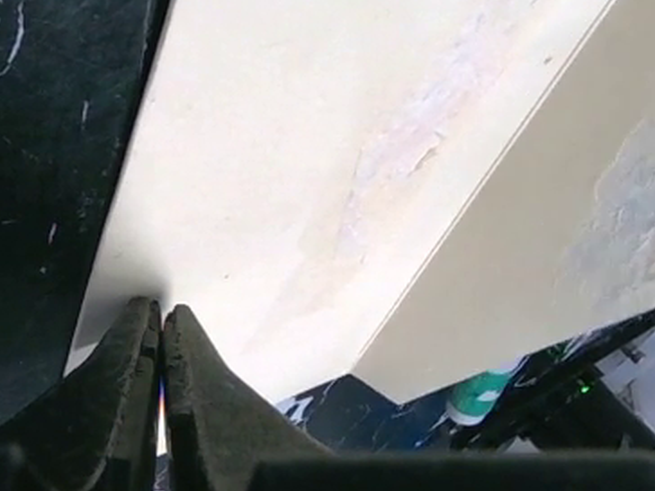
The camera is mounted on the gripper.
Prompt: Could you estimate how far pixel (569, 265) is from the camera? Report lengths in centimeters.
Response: 19.5 centimeters or so.

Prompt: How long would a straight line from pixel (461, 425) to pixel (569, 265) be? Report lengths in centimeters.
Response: About 29.5 centimeters apart.

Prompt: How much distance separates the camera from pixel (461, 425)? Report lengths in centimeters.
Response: Looks like 47.3 centimeters.

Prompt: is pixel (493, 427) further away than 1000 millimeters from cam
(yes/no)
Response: No.

